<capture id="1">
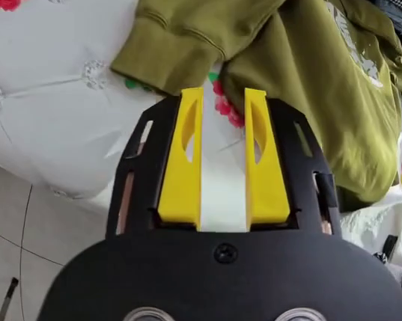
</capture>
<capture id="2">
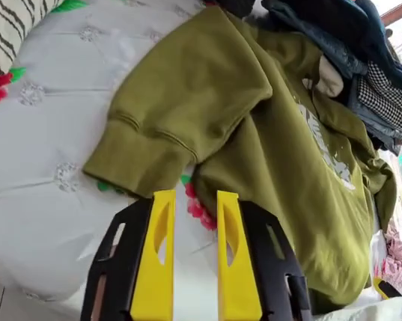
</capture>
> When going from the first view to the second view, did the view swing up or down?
Up
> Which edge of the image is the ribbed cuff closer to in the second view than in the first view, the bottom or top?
Bottom
